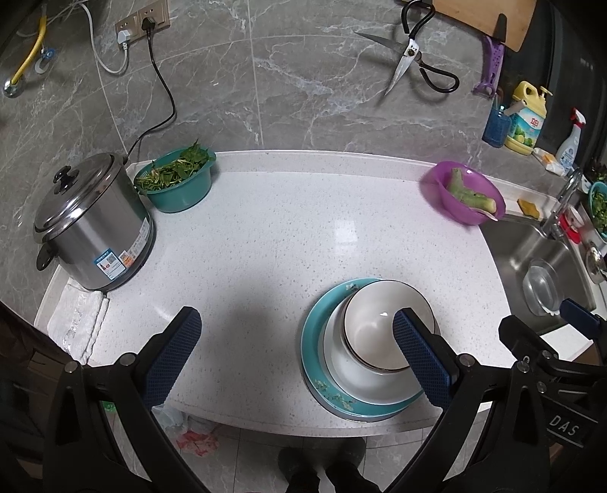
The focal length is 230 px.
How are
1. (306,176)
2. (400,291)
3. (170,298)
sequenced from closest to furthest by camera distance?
1. (400,291)
2. (170,298)
3. (306,176)

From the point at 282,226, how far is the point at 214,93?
1.174 feet

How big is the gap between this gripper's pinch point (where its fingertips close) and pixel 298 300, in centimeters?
24.7

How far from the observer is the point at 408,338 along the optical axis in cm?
8.8

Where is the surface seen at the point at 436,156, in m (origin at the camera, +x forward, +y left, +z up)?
(0.511, -0.366, 0.237)

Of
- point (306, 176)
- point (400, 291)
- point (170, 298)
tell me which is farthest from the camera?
point (306, 176)

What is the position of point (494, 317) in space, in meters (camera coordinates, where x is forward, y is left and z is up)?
(0.322, -0.381, -0.139)

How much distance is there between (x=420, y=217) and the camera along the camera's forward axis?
0.484 metres

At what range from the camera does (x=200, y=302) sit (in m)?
0.369

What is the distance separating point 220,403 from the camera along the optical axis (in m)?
0.266

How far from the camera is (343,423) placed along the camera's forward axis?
24.8cm

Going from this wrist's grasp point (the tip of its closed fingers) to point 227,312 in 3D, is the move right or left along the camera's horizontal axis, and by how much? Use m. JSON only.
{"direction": "left", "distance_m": 0.115}

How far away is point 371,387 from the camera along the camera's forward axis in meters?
0.221

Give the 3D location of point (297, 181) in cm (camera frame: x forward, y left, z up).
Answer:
(56.8, 0.1, 16.0)

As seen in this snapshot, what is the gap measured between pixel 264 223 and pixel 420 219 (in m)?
0.349

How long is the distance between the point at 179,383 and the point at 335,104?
24.08 inches

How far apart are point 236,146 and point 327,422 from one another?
0.613m

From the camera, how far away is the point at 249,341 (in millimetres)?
329

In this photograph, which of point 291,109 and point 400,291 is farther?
point 291,109

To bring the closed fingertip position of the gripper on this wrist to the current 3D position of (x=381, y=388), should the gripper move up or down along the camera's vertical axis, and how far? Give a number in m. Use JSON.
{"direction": "down", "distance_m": 0.128}

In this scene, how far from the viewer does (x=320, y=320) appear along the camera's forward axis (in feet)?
0.961

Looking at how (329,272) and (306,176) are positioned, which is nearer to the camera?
(329,272)

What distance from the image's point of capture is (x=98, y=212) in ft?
0.919

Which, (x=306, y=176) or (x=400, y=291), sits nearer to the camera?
(x=400, y=291)

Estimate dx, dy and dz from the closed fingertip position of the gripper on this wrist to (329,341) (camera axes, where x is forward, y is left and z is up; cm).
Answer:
(12.3, -3.6, -7.6)

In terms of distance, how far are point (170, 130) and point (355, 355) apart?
25.71 inches

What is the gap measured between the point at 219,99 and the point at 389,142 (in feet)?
1.381
